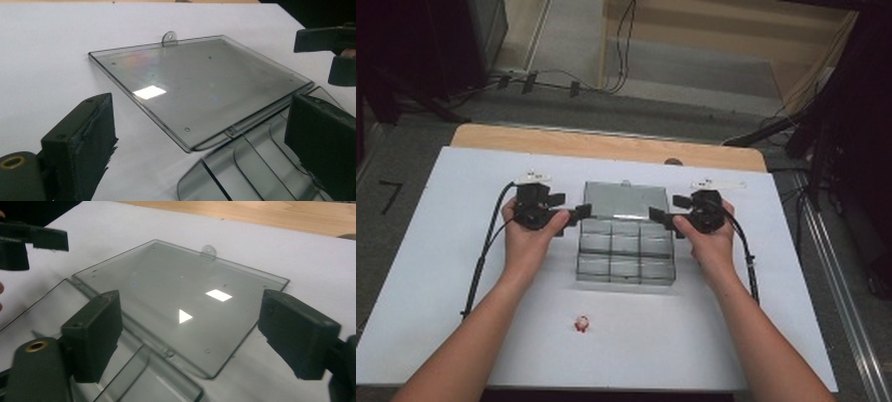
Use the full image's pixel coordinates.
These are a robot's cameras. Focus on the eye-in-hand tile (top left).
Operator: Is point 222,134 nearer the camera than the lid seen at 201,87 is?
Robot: Yes.
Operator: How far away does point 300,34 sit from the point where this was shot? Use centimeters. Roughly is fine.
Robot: Its depth is about 25 cm.
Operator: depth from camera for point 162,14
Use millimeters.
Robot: 290 mm.
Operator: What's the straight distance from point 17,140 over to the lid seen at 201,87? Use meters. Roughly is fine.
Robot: I'd say 0.16 m.
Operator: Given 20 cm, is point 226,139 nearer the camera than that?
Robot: Yes.
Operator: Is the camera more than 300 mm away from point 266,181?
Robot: No.
